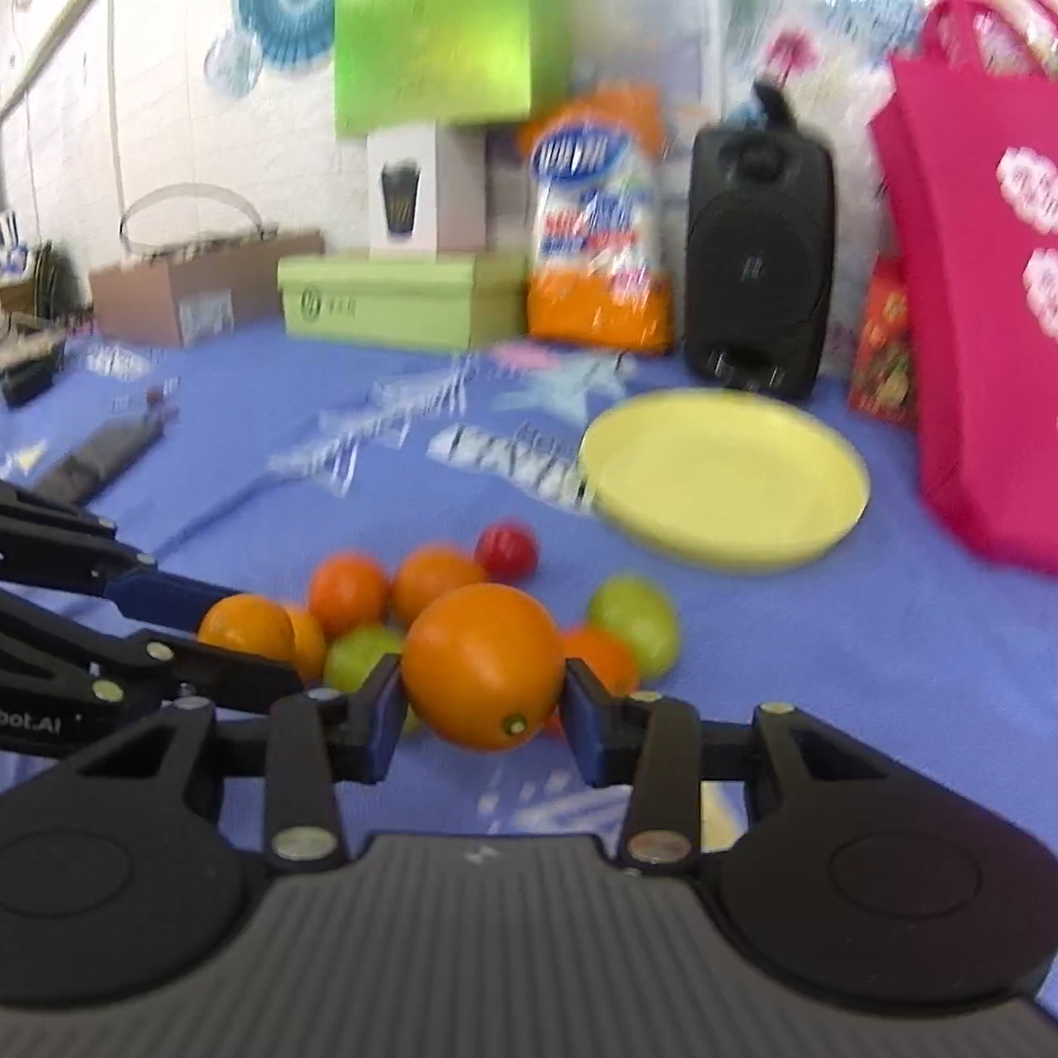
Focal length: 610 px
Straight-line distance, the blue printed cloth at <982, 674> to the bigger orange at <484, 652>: 25.2 centimeters.
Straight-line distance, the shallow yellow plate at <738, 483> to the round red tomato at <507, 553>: 16.8 centimeters.
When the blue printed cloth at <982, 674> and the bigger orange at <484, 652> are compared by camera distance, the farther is the blue printed cloth.
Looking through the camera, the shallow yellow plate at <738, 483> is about 35.0 centimeters away.
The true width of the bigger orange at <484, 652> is 3.4 centimeters.
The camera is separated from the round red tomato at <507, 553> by 27.8 centimeters.
